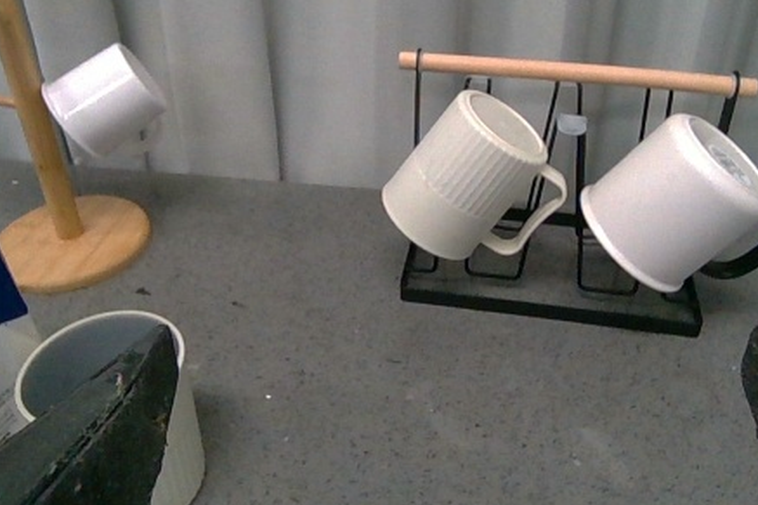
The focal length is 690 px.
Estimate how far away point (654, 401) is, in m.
0.452
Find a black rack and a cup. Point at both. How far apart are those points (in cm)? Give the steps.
Black rack: pixel (564, 276), depth: about 55.9 cm
Cup: pixel (479, 158), depth: about 44.9 cm
Difference in the image plane: about 12.3 cm
Depth difference = 55.9 - 44.9 = 11.0 cm
Total distance = sqrt(difference in the image plane^2 + depth difference^2) = sqrt(12.3^2 + 11.0^2) = 16.5 cm
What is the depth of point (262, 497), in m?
0.393
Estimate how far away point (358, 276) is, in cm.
56.7
